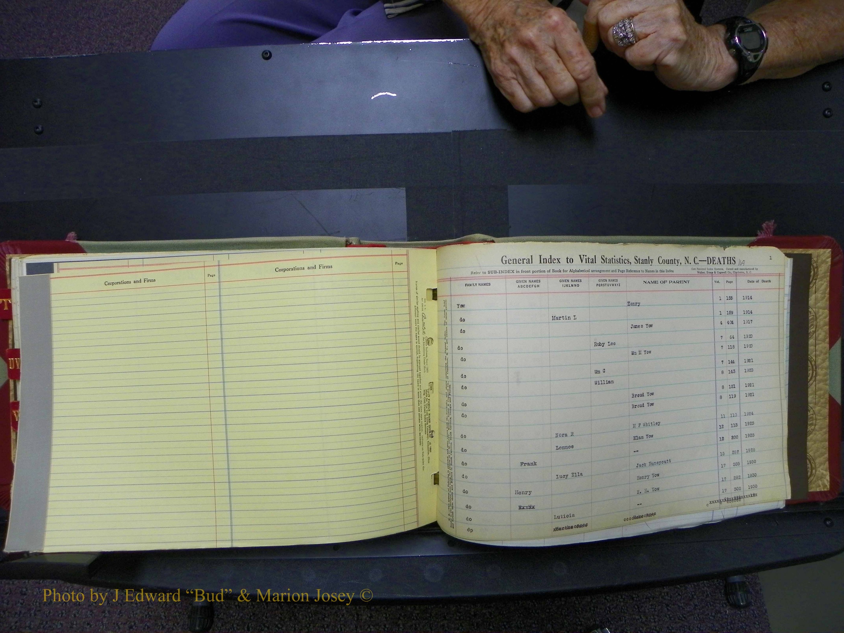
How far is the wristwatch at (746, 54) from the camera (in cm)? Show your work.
Edges: (726, 18), (744, 82)
True size ≈ 6.1 cm
Apparent size = √((744 − 726)² + (82 − 18)²) = 66 px
Focal length ≈ 630 px
Depth = focal length × true size ÷ apparent size = 630 × 6.1 ÷ 66 = 58.2 cm
